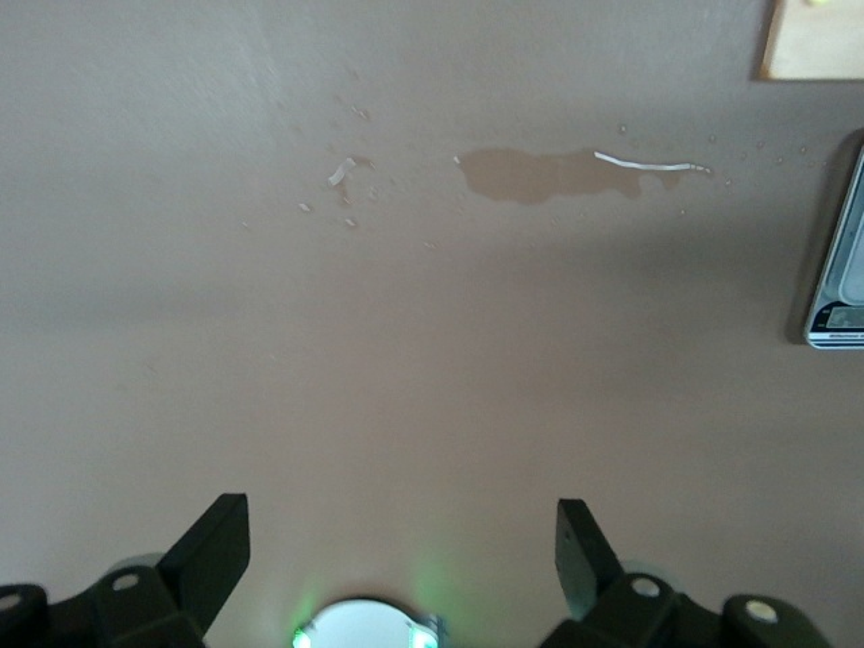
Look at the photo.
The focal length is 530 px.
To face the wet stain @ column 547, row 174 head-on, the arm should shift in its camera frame up.
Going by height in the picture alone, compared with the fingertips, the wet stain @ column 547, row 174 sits higher.
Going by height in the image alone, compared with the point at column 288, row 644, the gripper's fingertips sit higher.
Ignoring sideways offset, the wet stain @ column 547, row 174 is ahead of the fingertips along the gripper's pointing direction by 31cm.
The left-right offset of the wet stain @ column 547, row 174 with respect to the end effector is 11cm to the right.
